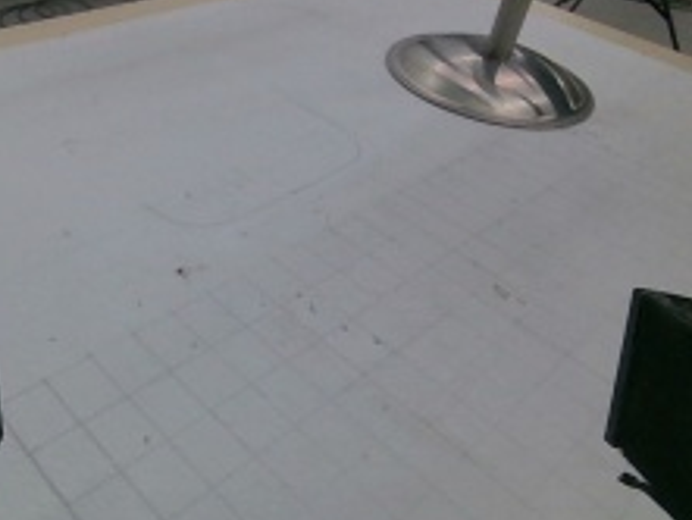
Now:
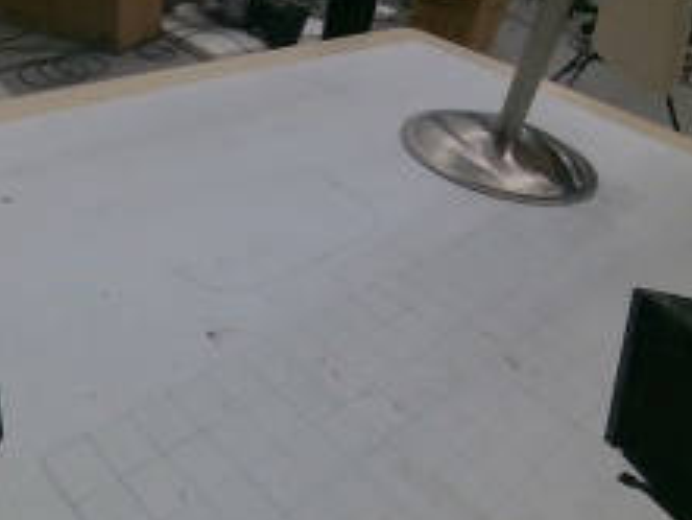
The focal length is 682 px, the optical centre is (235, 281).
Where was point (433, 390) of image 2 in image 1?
[416, 322]
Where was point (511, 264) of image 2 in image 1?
[501, 191]
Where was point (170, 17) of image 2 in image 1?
out of view
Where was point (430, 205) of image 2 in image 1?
[416, 132]
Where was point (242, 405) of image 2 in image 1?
[212, 344]
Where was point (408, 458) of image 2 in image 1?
[388, 394]
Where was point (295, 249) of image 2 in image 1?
[272, 180]
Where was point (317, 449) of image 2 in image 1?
[292, 387]
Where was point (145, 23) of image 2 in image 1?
out of view
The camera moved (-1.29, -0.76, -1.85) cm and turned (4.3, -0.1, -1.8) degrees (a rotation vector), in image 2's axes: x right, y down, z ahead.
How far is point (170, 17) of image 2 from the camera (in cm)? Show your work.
In image 1: out of view, so can't triangulate
Depth ~ 252.3 cm
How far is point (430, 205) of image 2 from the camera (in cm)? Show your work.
In image 1: (416, 132)
Lens distortion: small
Without the rotation = (416, 132) rotated by (-4.3, 0.1, 1.8) degrees = (419, 190)
Parallax in y = 190 - 205 = -15 px
Pixels from centre = 190 - 281 = -91 px
Depth = (focal length * move down - pixels from centre * move ahead) / parallax = (682 * (-0.76) - (-91) * (-1.85)) / (-15) = (-518.32 - 168.35) / (-15) = -686.67 / (-15) = 45.8 cm
